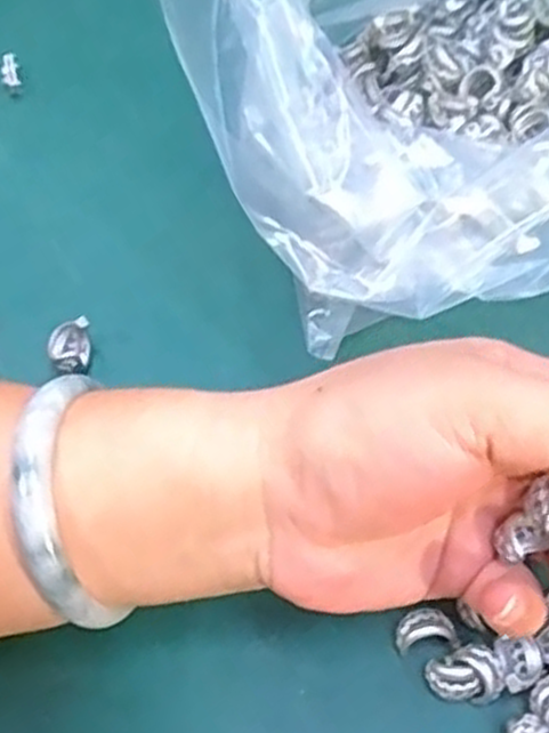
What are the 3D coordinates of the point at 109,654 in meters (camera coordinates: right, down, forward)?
(-0.051, 0.090, 0.271)

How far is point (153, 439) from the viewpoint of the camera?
22.1 cm

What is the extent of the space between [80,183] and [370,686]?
22.3cm

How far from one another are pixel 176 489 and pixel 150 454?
11 mm

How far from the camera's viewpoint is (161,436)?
22.1 centimetres

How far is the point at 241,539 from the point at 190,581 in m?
0.023

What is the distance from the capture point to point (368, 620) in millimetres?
272

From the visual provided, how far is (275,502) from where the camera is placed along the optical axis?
21.3 centimetres

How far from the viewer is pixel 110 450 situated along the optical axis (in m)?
0.222

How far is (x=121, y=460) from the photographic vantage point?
221mm

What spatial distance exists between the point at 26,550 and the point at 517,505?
0.428ft

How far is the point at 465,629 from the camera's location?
0.876ft

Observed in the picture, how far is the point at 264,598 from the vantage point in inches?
10.93

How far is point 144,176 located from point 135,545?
0.623ft

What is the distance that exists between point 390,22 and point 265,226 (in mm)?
159

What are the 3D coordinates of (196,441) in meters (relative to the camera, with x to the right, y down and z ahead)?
(-0.019, 0.019, 0.219)

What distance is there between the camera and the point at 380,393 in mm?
204

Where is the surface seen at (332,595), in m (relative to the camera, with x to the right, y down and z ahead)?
(0.015, 0.059, 0.224)
